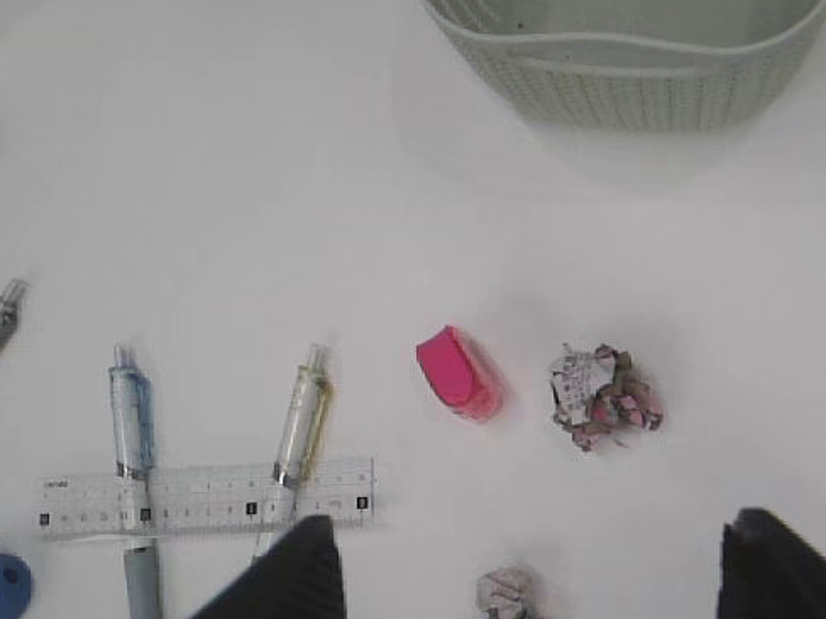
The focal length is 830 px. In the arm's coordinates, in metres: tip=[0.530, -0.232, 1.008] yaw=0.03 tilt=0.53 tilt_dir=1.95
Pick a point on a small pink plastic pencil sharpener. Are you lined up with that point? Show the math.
Small pink plastic pencil sharpener: pixel (461, 381)
Spot straight below the gripper: (624, 460)
Offset right in the image ~ -0.061 m
Offset up in the image ~ 0.033 m
Image right, in the arm's axes = (cos(yaw), sin(yaw)) = (cos(0.03), sin(0.03)) = (1.000, 0.030)
Image up, in the arm's axes = (-sin(yaw), cos(yaw)) = (-0.030, 1.000)
Move = offset right * image right + offset up * image up = -0.061 * (1.000, 0.030) + 0.033 * (-0.030, 1.000) = (-0.062, 0.031) m
Target = tip + move = (0.530, -0.232) + (-0.062, 0.031) = (0.468, -0.201) m
Length of the move = sqrt((-0.062)**2 + 0.031**2) = 0.069 m
Lined up (within 0.02 m)? 0.069 >= 0.02, so no
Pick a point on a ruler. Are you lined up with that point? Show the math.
Ruler: pixel (195, 499)
Spot straight below the gripper: (624, 460)
Offset right in the image ~ -0.186 m
Offset up in the image ~ -0.015 m
Image right, in the arm's axes = (cos(yaw), sin(yaw)) = (cos(0.03), sin(0.03)) = (1.000, 0.030)
Image up, in the arm's axes = (-sin(yaw), cos(yaw)) = (-0.030, 1.000)
Move = offset right * image right + offset up * image up = -0.186 * (1.000, 0.030) + (-0.015) * (-0.030, 1.000) = (-0.186, -0.021) m
Target = tip + move = (0.530, -0.232) + (-0.186, -0.021) = (0.344, -0.253) m
Length of the move = sqrt((-0.186)**2 + (-0.021)**2) = 0.187 m
Lined up (within 0.02 m)? 0.187 >= 0.02, so no
